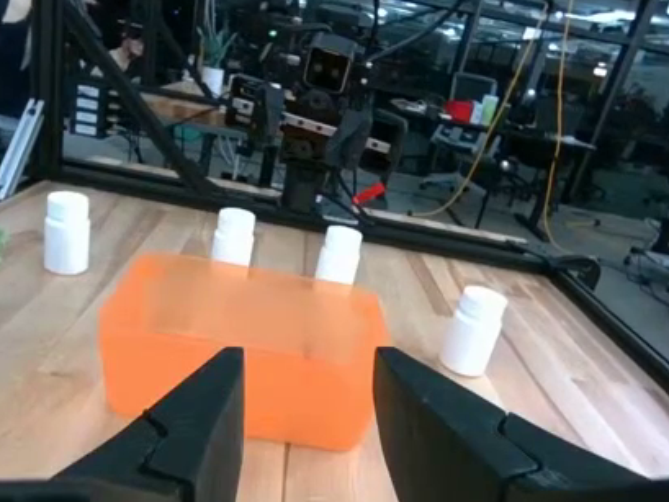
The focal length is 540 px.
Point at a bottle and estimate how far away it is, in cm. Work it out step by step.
Pixel: (475, 326)
Endpoints: (450, 322), (496, 340)
Span in pixels = √((496 − 450)² + (340 − 322)²) = 49 px
Actual span ≈ 4.1 cm
Distance = focal length × actual span / span in pixels = 540 × 4.1 / 49 = 45.2 cm
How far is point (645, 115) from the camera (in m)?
3.722
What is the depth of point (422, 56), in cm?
364.4
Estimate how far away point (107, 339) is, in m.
0.304
